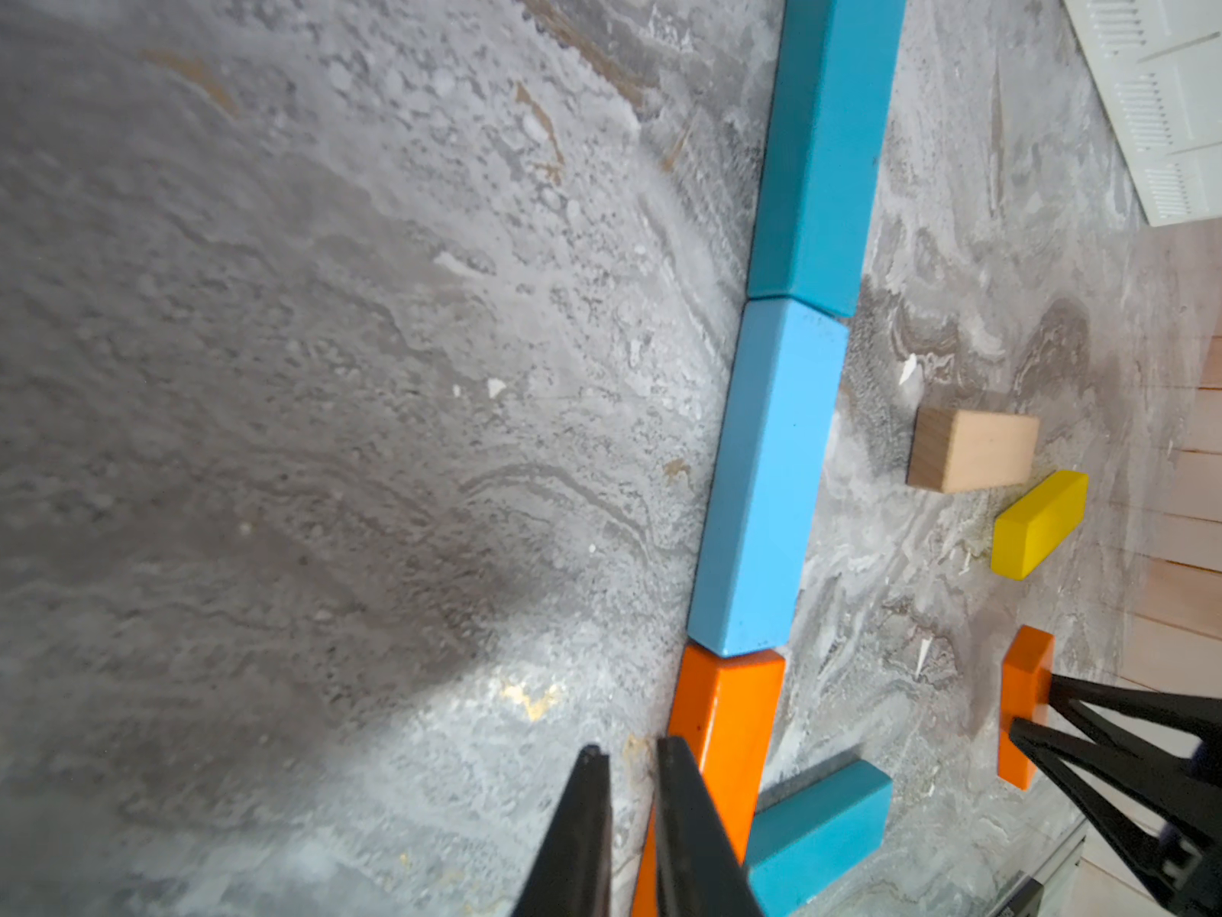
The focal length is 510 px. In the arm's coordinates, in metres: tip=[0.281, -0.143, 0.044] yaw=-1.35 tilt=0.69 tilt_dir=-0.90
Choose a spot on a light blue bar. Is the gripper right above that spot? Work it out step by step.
Light blue bar: pixel (792, 341)
Spot straight below the gripper: (551, 676)
Offset right in the picture ≈ 0.063 m
Offset up in the picture ≈ 0.073 m
Picture right, in the arm's axes = (cos(yaw), sin(yaw)) = (cos(-1.35), sin(-1.35)) = (0.219, -0.976)
Picture up, in the arm's axes = (-sin(yaw), cos(yaw)) = (0.976, 0.219)
Move = offset right × picture right + offset up × picture up = 0.063 × (0.219, -0.976) + 0.073 × (0.976, 0.219) = (0.085, -0.046) m
Target = tip + move = (0.281, -0.143) + (0.085, -0.046) = (0.366, -0.189) m
Distance to move = √(0.085² + (-0.046)²) = 0.097 m
Lined up (within 0.02 m)? 0.097 ≥ 0.02, so no
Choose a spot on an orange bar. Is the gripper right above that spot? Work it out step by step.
Orange bar: pixel (725, 701)
Spot straight below the gripper: (551, 676)
Offset right in the picture ≈ 0.045 m
Offset up in the picture ≈ -0.016 m
Picture right, in the arm's axes = (cos(yaw), sin(yaw)) = (cos(-1.35), sin(-1.35)) = (0.219, -0.976)
Picture up, in the arm's axes = (-sin(yaw), cos(yaw)) = (0.976, 0.219)
Move = offset right × picture right + offset up × picture up = 0.045 × (0.219, -0.976) + (-0.016) × (0.976, 0.219) = (-0.006, -0.047) m
Target = tip + move = (0.281, -0.143) + (-0.006, -0.047) = (0.275, -0.190) m
Distance to move = √((-0.006)² + (-0.047)²) = 0.047 m
Lined up (within 0.02 m)? 0.047 ≥ 0.02, so no
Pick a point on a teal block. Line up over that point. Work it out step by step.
Teal block: pixel (842, 36)
Spot straight below the gripper: (551, 676)
Offset right in the picture ≈ 0.072 m
Offset up in the picture ≈ 0.139 m
Picture right, in the arm's axes = (cos(yaw), sin(yaw)) = (cos(-1.35), sin(-1.35)) = (0.219, -0.976)
Picture up, in the arm's axes = (-sin(yaw), cos(yaw)) = (0.976, 0.219)
Move = offset right × picture right + offset up × picture up = 0.072 × (0.219, -0.976) + 0.139 × (0.976, 0.219) = (0.151, -0.040) m
Target = tip + move = (0.281, -0.143) + (0.151, -0.040) = (0.432, -0.183) m
Distance to move = √(0.151² + (-0.040)²) = 0.156 m
Already lined up (within 0.02 m)? 0.156 ≥ 0.02, so no
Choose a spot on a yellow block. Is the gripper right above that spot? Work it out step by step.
Yellow block: pixel (1036, 523)
Spot straight below the gripper: (551, 676)
Offset right in the picture ≈ 0.268 m
Offset up in the picture ≈ -0.009 m, after correcting for the viewing angle (in raw pixels, the point is above the landing spot)
Picture right, in the arm's axes = (cos(yaw), sin(yaw)) = (cos(-1.35), sin(-1.35)) = (0.219, -0.976)
Picture up, in the arm's axes = (-sin(yaw), cos(yaw)) = (0.976, 0.219)
Move = offset right × picture right + offset up × picture up = 0.268 × (0.219, -0.976) + (-0.009) × (0.976, 0.219) = (0.050, -0.264) m
Target = tip + move = (0.281, -0.143) + (0.050, -0.264) = (0.331, -0.407) m
Distance to move = √(0.050² + (-0.264)²) = 0.269 m
Lined up (within 0.02 m)? 0.269 ≥ 0.02, so no
